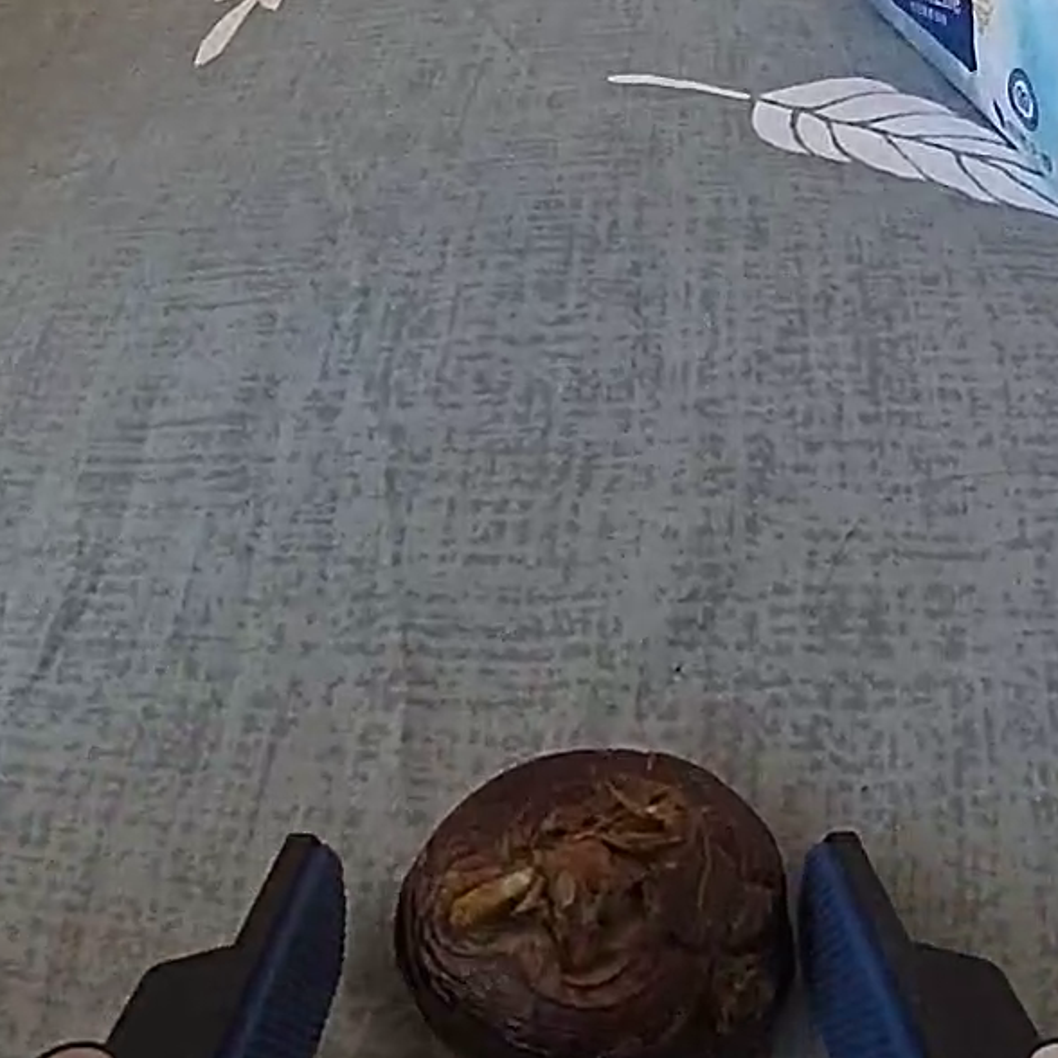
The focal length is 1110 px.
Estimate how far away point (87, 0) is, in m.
0.325
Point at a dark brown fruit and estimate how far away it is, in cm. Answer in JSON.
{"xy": [589, 920], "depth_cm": 10.3}
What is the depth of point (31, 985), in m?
0.127
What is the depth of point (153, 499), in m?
0.176
